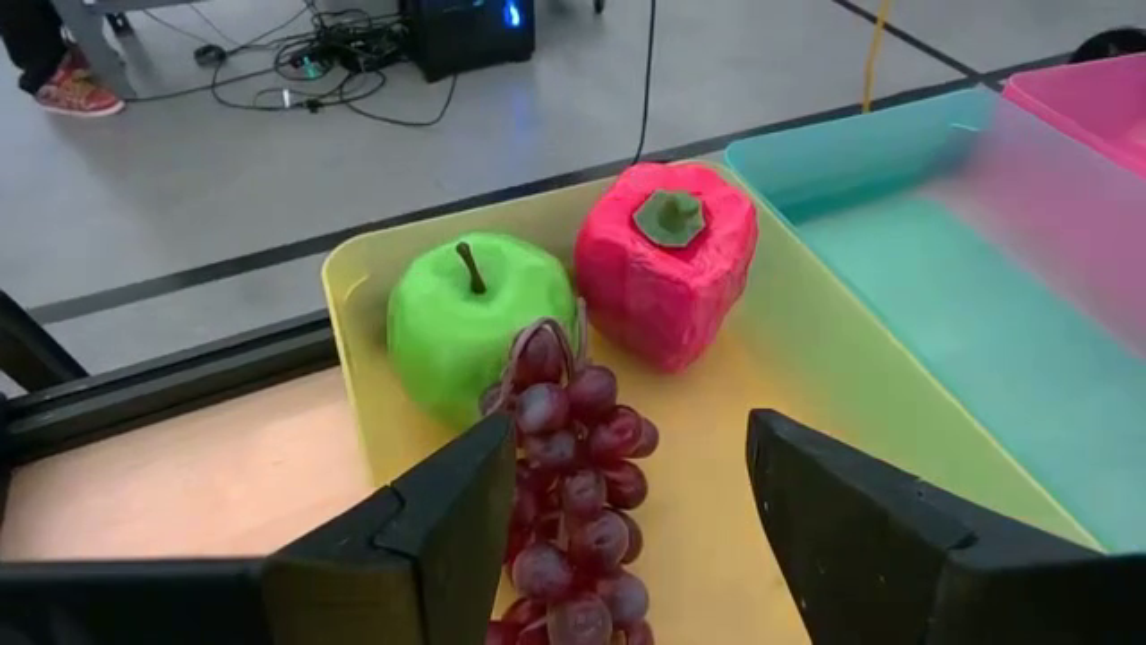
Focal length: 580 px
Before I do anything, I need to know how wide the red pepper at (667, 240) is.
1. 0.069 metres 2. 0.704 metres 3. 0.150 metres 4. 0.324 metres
1.
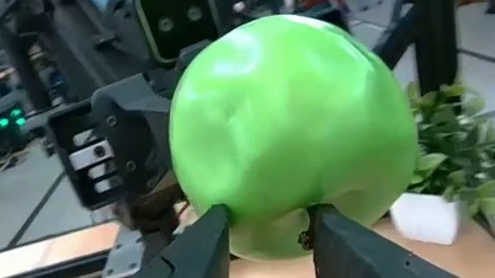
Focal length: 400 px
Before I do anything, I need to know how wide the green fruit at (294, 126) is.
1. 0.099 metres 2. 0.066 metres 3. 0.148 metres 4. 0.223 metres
2.
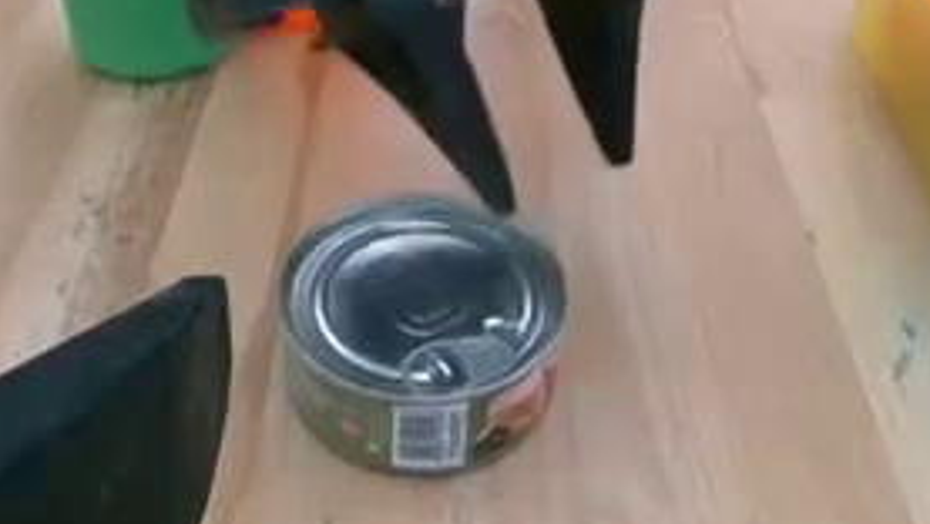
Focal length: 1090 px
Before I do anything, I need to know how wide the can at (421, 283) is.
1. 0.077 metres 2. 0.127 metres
1.
